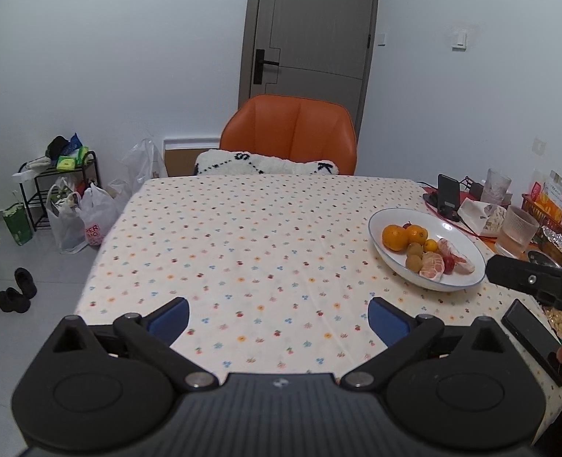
which one closer to camera, the surface at 316,36 or the surface at 228,289? Reply in plain English.
The surface at 228,289 is closest.

Is it the surface at 210,67 or the surface at 160,208 that's farther from the camera? Reply in plain English.
The surface at 210,67, I'd say.

In terms of distance to the camera, which is greater: the surface at 70,322 or the surface at 411,149? Reply in plain English.
Farther: the surface at 411,149

What is the Euclidean distance between the surface at 316,36 and the surface at 313,23? Round it. Reply in plain English.
Roughly 0.1 m.

Would you say the surface at 313,23 sits under 3 m away from the camera? True or false?
true

